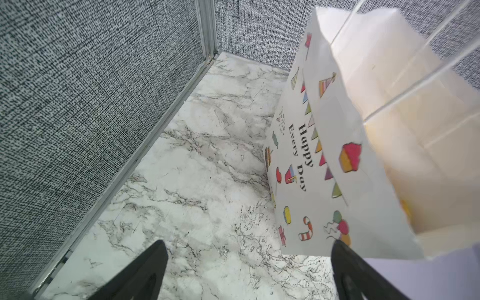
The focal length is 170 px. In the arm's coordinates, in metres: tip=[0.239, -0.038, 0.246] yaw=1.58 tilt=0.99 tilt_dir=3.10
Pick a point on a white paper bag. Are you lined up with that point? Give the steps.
White paper bag: at (322, 182)
Going straight down, the gripper lands at: (234, 255)
Offset right in the image ≈ 0.075 m
Offset up in the image ≈ 0.053 m
Image right, in the arm's axes = (cos(yaw), sin(yaw)) = (cos(1.58), sin(1.58)) = (-0.009, 1.000)
Image up, in the arm's axes = (-sin(yaw), cos(yaw)) = (-1.000, -0.009)
Move = offset right × image right + offset up × image up = 0.075 × (-0.009, 1.000) + 0.053 × (-1.000, -0.009) = (-0.054, 0.075) m
Goal = tip + move = (0.239, -0.038) + (-0.054, 0.075) = (0.185, 0.037) m
Length of the move = √((-0.054)² + 0.075²) = 0.092 m
Lined up (within 0.02 m)? 0.092 ≥ 0.02, so no
